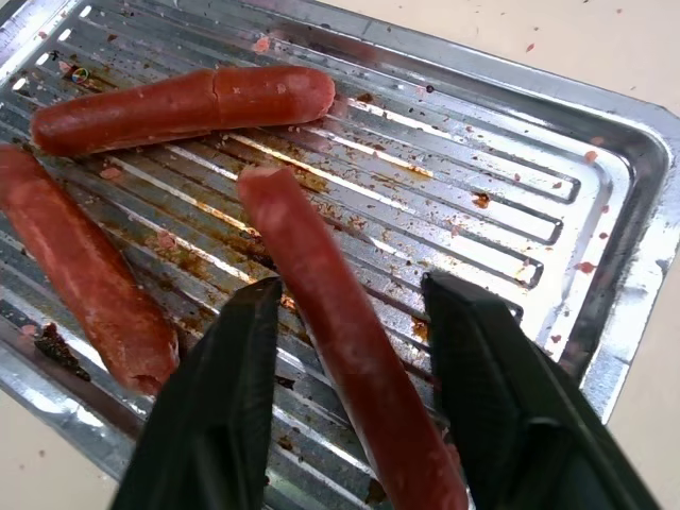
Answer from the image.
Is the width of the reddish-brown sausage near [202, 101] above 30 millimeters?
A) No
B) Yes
A
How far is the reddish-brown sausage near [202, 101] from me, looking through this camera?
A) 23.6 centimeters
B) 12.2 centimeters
B
